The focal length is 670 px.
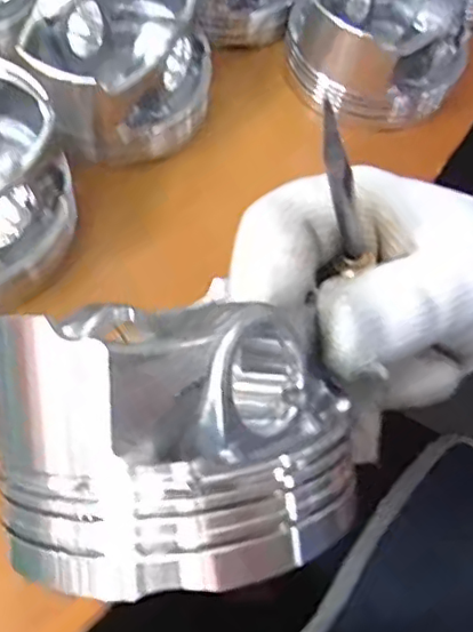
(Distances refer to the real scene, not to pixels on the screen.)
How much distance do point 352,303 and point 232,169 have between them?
0.462ft

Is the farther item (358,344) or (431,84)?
(431,84)

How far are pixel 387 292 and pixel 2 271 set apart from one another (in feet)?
0.44

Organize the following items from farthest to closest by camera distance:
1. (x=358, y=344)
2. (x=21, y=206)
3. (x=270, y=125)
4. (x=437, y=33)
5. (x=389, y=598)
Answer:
(x=389, y=598), (x=270, y=125), (x=437, y=33), (x=21, y=206), (x=358, y=344)

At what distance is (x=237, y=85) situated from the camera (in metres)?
0.30

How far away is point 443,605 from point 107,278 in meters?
0.33

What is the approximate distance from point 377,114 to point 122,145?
0.364ft

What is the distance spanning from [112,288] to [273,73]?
0.13 metres

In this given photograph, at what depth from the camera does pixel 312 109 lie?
300 millimetres

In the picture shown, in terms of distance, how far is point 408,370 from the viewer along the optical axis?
200 mm

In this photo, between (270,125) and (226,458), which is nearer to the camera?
(226,458)

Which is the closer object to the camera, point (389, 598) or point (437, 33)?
point (437, 33)

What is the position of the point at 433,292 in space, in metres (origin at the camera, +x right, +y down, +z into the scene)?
(0.051, -0.007, 0.175)

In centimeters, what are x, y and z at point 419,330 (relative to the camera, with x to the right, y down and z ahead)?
(4.6, 0.3, 17.1)

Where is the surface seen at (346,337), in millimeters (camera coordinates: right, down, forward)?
(26, 5, 157)

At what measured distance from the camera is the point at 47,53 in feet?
0.84

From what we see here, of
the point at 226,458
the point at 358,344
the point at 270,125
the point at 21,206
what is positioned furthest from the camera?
the point at 270,125

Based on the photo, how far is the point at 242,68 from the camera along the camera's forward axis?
304 millimetres

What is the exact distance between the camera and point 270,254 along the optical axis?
169mm

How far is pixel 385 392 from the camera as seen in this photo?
0.20 meters

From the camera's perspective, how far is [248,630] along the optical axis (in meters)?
0.51

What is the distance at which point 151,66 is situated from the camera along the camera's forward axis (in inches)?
9.48

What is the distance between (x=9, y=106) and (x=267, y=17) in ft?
0.44
